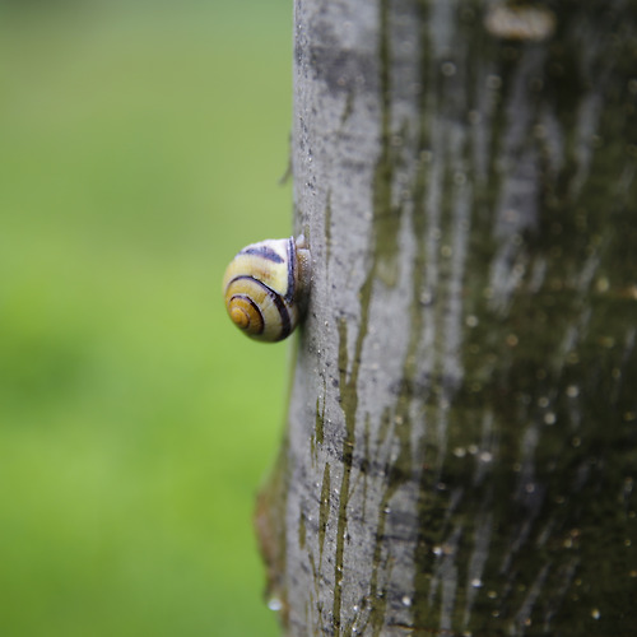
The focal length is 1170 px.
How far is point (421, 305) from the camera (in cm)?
19.8
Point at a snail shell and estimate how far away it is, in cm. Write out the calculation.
Position in the image: (268, 288)
Edges: (251, 336), (284, 238)
Size in the image = √((284 − 251)² + (336 − 238)²) = 103 px
Real size ≈ 2.1 cm
Depth = focal length × real size / size in the image = 1170 × 2.1 / 103 = 23.9 cm
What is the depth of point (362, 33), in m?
0.195
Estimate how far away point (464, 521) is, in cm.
20.7
